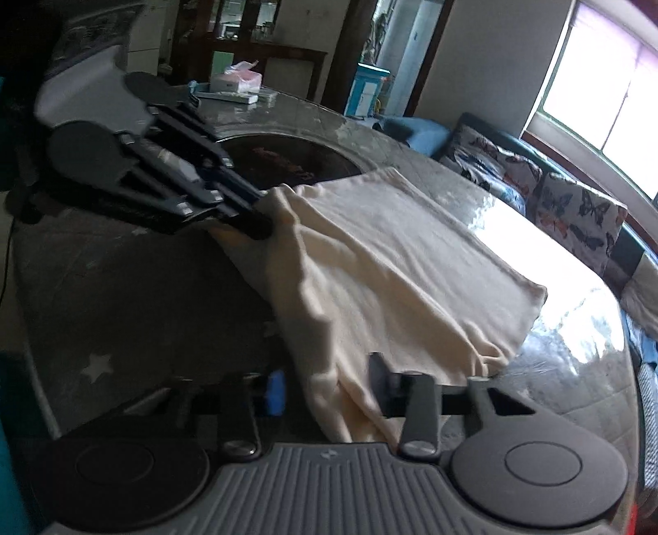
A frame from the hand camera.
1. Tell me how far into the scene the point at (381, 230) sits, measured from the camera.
The camera is 31.7 centimetres from the point at (381, 230).
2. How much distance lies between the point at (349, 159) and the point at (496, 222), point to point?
approx 26.8 centimetres
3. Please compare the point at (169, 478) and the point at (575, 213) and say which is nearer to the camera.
I'd say the point at (169, 478).
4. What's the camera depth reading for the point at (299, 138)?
48.9 centimetres from the camera.
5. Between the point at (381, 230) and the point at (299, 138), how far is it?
28.3 centimetres
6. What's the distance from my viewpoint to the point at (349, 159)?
Around 46.7 centimetres.
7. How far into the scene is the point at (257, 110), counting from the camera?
Roughly 57.5 centimetres from the viewpoint.
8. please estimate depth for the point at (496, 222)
Estimated at 45.3 centimetres.
